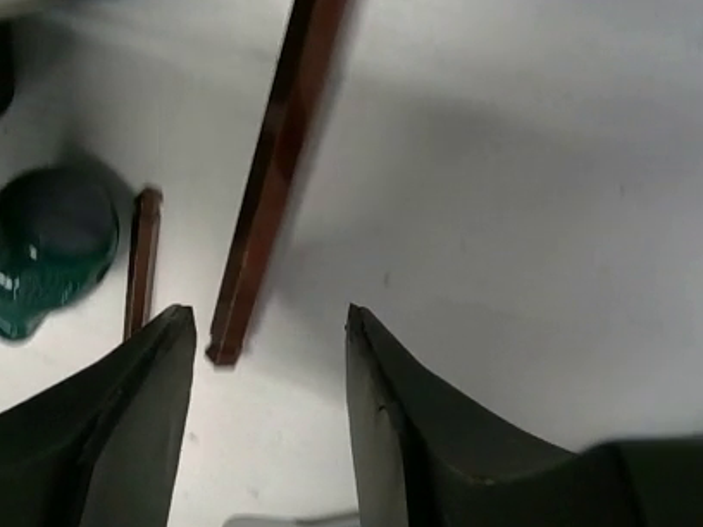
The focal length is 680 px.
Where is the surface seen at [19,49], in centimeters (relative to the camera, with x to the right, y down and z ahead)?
(-7.9, -5.1, 15.2)

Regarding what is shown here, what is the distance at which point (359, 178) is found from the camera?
0.153 metres

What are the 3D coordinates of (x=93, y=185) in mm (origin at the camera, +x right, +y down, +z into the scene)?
(-63, -19, 160)

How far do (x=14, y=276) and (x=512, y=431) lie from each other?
0.412 ft

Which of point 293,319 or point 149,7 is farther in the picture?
point 293,319

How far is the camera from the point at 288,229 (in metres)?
0.167

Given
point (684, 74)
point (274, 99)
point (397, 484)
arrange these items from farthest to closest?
point (274, 99) > point (684, 74) > point (397, 484)

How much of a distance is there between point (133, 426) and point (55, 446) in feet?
0.079

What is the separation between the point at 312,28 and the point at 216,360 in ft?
0.354

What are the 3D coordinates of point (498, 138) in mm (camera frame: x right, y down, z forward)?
(30, -25, 139)

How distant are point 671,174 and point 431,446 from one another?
89 mm

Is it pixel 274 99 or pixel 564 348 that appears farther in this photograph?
pixel 564 348

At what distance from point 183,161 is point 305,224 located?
0.034 meters

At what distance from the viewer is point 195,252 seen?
18.0 centimetres

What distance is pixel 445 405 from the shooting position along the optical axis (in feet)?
0.304

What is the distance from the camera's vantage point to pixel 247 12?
0.135 m

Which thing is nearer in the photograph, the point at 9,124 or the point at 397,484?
the point at 397,484

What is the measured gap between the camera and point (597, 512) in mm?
37

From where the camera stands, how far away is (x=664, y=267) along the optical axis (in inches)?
5.86

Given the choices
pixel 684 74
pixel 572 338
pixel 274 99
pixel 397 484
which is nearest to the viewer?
pixel 397 484

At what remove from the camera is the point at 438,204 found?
0.152 metres

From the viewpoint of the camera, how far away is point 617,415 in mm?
178

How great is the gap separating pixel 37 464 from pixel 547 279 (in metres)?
0.122
